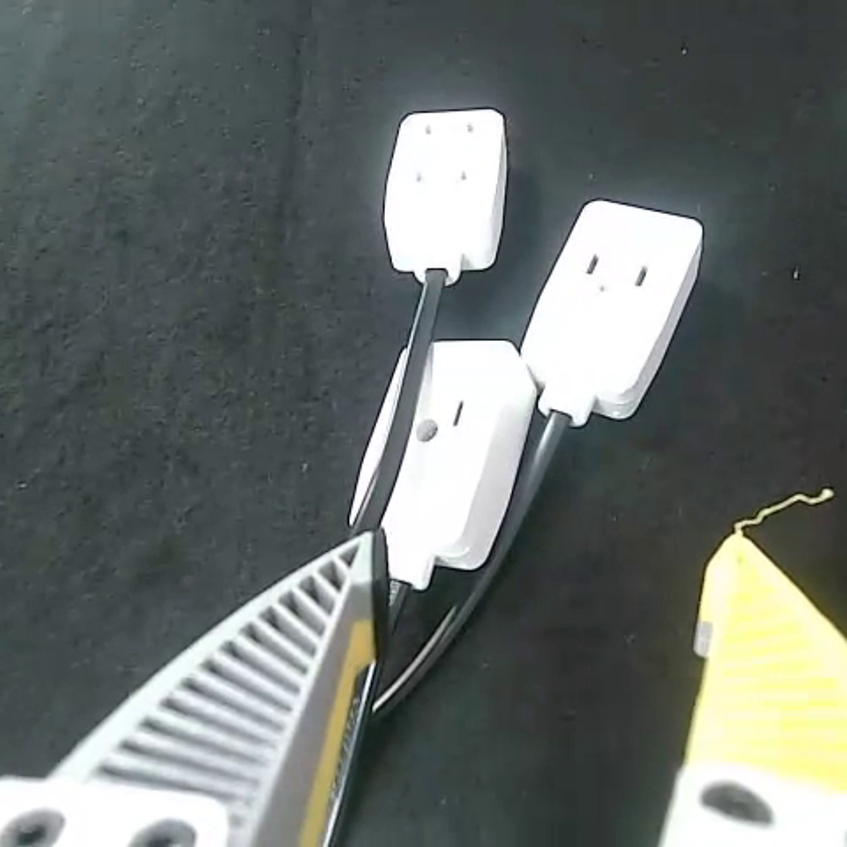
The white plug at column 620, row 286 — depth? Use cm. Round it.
18
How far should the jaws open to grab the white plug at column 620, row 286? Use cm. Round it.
3
